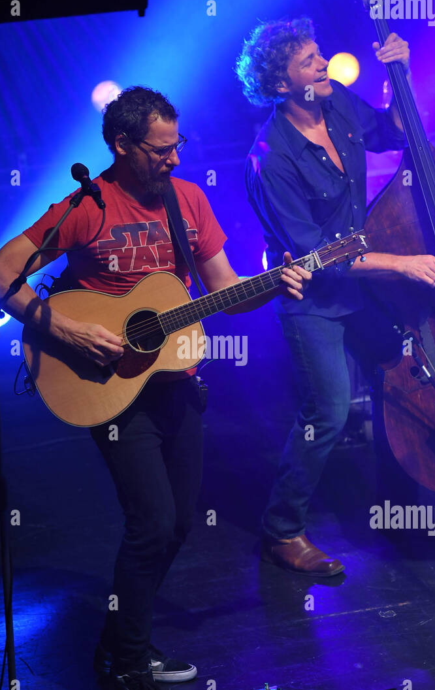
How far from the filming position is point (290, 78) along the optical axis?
14.7 feet

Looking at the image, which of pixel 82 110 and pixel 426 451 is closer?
pixel 426 451

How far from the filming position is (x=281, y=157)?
4.42 meters

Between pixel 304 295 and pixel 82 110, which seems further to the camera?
pixel 82 110

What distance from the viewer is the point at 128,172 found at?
3507 mm

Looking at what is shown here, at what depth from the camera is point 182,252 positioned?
11.5ft

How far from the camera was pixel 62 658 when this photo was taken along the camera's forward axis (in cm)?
375

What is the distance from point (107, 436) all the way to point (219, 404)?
4716 millimetres

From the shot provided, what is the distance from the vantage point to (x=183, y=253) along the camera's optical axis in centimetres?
350

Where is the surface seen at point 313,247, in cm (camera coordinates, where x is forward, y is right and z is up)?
(427, 46, 47)

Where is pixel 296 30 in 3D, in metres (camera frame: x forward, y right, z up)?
(4.49, 0.40, 1.57)

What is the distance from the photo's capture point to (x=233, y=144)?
887cm

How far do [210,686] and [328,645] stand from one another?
0.58 metres

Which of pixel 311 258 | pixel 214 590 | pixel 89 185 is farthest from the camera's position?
pixel 214 590

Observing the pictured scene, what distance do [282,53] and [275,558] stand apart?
8.51 feet

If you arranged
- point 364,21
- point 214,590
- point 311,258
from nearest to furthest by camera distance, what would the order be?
point 311,258, point 214,590, point 364,21

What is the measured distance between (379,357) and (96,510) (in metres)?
2.25

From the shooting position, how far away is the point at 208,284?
3749 millimetres

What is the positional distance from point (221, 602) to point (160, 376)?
1.40m

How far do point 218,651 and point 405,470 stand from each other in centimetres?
126

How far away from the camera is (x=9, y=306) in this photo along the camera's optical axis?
130 inches

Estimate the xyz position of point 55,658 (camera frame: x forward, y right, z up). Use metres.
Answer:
(3.75, -0.70, -1.35)

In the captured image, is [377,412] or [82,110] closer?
[377,412]
